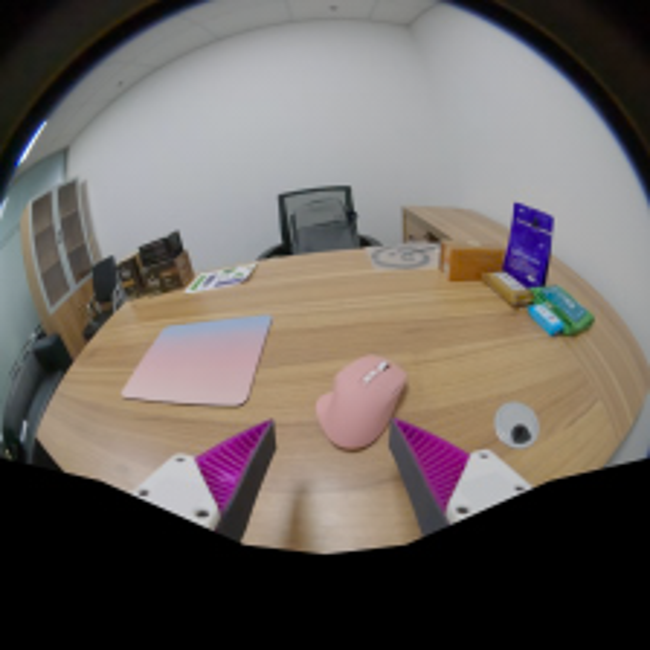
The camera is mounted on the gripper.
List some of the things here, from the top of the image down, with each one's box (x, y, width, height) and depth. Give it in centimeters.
1. black office chair: [258, 186, 122, 72]; 123.2 cm
2. wooden cabinet: [403, 206, 105, 41]; 92.4 cm
3. brown box: [438, 241, 67, 40]; 47.8 cm
4. brown box: [142, 250, 52, 43]; 65.1 cm
5. pink blue mouse pad: [122, 316, 148, 90]; 37.1 cm
6. pink computer mouse: [316, 354, 90, 96]; 24.7 cm
7. white round disc: [493, 400, 47, 47]; 22.2 cm

